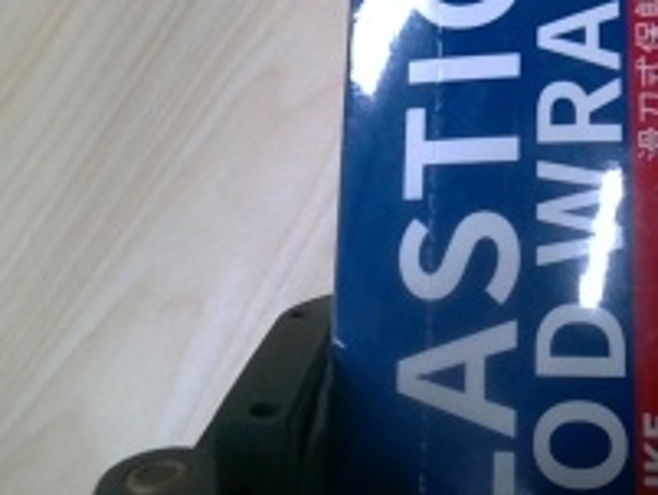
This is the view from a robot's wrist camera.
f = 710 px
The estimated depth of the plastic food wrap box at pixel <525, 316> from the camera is 0.08 m.
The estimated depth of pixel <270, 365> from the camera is 0.08 m.
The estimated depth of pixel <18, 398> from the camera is 0.23 m.
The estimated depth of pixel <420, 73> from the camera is 0.09 m.
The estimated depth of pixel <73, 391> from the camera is 0.23 m.
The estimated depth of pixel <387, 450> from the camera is 0.08 m.
